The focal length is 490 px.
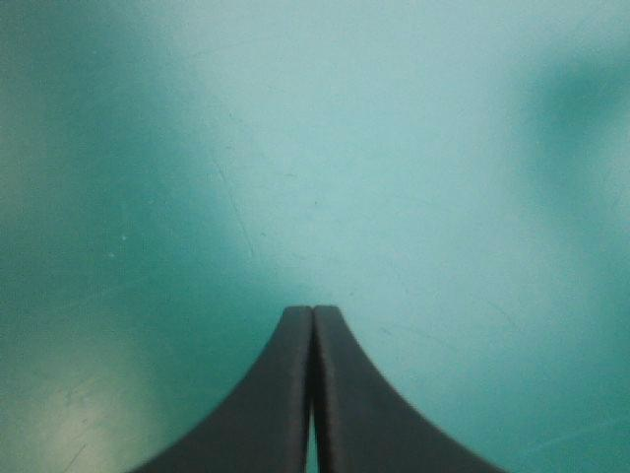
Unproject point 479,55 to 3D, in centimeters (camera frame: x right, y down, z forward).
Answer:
(11.7, -10.9, 34.1)

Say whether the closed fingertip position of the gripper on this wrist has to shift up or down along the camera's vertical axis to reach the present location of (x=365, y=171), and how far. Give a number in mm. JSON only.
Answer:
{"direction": "up", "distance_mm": 59}

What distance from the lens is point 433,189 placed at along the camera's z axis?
0.33m

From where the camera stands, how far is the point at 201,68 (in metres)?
0.33

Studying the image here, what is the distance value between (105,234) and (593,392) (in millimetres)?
324

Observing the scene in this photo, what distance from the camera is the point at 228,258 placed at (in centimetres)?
31.3

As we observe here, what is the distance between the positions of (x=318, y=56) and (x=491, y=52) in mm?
121

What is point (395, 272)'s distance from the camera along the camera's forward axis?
316mm

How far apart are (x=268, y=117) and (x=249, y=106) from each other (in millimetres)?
15

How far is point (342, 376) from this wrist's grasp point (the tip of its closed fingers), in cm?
3.7

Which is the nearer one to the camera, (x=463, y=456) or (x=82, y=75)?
(x=463, y=456)

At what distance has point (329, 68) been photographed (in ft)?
1.10

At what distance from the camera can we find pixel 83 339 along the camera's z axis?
0.995 feet

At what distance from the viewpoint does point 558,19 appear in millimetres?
347

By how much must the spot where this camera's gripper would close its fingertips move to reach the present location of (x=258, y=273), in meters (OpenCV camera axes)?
(-0.035, 0.008, 0.193)

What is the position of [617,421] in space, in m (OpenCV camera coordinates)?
(0.192, 0.131, 0.308)

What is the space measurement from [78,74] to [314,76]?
158 mm

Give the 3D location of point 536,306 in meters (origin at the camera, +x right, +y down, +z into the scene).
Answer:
(0.146, 0.061, 0.316)

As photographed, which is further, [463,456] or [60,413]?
[60,413]

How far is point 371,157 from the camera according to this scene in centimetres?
32.7

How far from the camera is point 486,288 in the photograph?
0.32 metres

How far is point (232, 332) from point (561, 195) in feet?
0.77

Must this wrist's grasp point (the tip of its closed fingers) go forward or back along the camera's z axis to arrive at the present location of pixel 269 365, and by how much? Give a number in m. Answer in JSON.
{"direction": "back", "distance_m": 0.032}

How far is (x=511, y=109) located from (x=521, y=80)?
0.02 m
